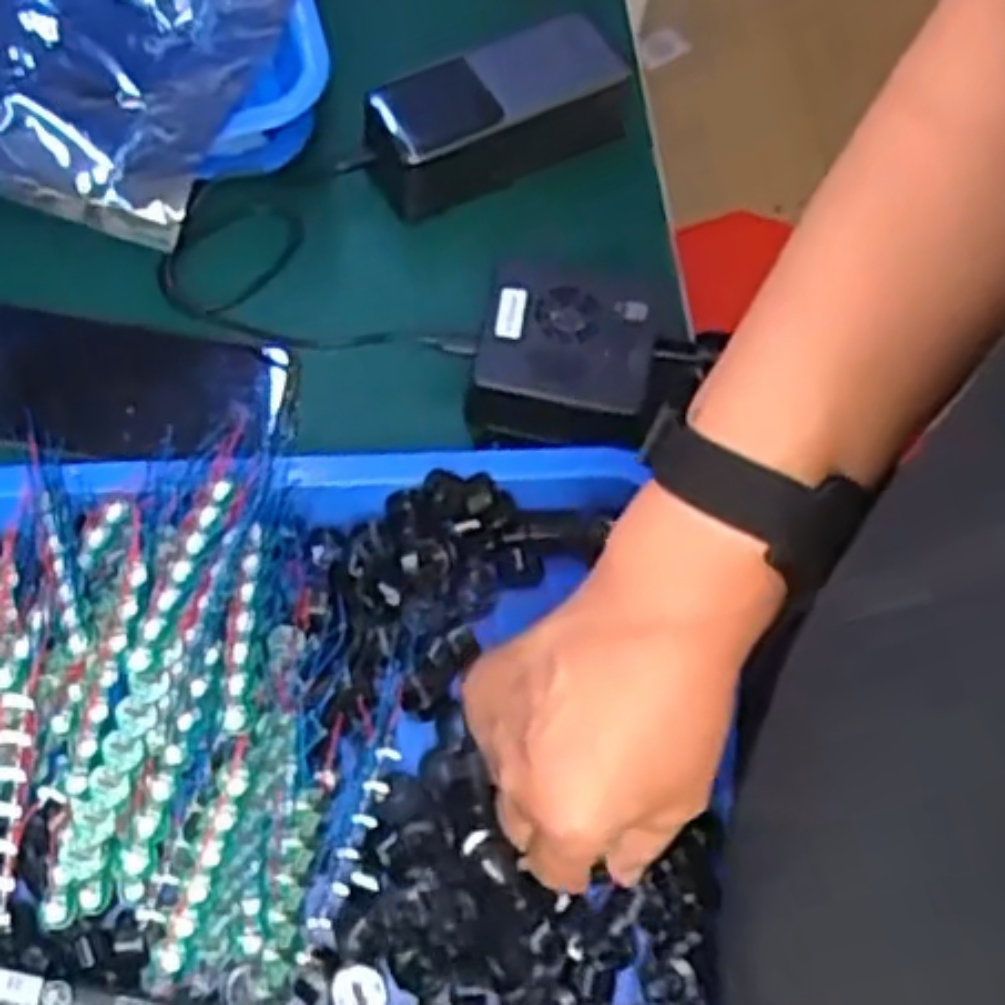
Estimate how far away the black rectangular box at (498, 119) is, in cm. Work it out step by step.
Opposite edges: (370, 169), (626, 60)
True span ≈ 14.2 cm
Span in the image = √((626 - 370)² + (169 - 60)²) = 278 px
Focal length ≈ 1290 px
Distance from the camera = focal length × true span / span in the image = 1290 × 14.2 / 278 = 65.9 cm
